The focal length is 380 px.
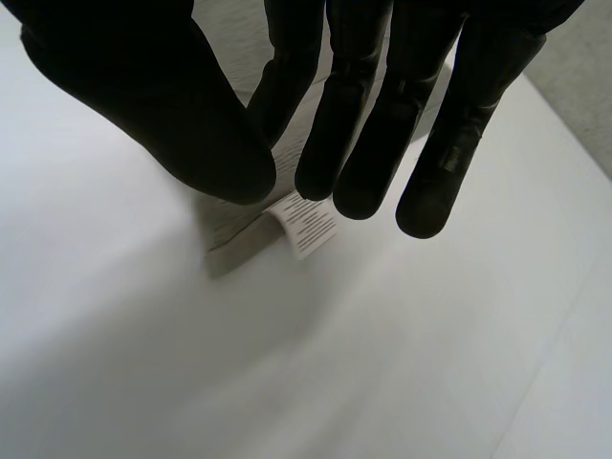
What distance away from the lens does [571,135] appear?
59.7 centimetres

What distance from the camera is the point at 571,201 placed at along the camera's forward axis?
515 millimetres

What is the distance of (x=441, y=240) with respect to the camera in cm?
39.6

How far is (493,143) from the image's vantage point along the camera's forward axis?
50.3 cm

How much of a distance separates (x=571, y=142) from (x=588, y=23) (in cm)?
16.9

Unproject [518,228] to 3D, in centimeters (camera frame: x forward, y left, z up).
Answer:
(44.8, -25.9, -0.2)

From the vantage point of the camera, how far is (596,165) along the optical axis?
23.08 inches

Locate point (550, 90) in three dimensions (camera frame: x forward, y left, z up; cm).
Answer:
(60.4, -40.1, 22.0)

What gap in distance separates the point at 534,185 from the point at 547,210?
37mm

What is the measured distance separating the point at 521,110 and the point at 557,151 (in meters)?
0.080

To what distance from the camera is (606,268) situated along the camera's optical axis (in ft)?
1.609

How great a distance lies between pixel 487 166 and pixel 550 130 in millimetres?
185

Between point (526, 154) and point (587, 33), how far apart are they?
0.213 meters

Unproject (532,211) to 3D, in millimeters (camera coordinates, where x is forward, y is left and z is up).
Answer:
(471, -289, 18)

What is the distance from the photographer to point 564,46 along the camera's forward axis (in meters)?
0.571

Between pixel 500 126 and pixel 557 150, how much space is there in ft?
0.350

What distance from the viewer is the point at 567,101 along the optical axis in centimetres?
59.4

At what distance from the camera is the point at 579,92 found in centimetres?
57.8
